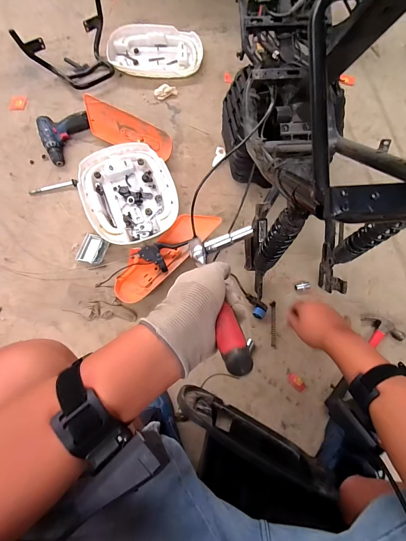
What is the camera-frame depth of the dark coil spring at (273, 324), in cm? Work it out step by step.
Edge pixels: (272, 301), (273, 348)
True size across the line of sight: about 12.7 cm
Size in pixels = sqrt((273 - 272)^2 + (348 - 301)^2) = 47 px
Focal length: about 280 px
Distance = focal length * true size / size in pixels = 280 * 12.7 / 47 = 75.7 cm
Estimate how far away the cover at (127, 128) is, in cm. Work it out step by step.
Edge pixels: (85, 110), (172, 150)
True size across the line of sight: about 32.3 cm
Size in pixels = sqrt((172 - 85)^2 + (150 - 110)^2) = 96 px
Distance = focal length * true size / size in pixels = 280 * 32.3 / 96 = 94.2 cm
